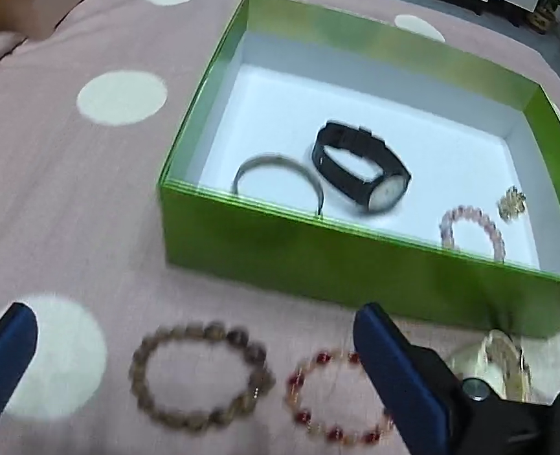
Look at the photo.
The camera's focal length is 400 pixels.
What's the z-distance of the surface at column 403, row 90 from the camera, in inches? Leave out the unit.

12.8

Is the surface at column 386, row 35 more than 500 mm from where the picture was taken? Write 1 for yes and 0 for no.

0

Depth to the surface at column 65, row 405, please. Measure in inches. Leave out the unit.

6.3

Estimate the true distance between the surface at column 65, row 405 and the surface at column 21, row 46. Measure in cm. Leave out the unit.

33.6

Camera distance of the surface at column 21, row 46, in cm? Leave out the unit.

29.9

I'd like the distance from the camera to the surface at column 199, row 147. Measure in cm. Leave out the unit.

22.0

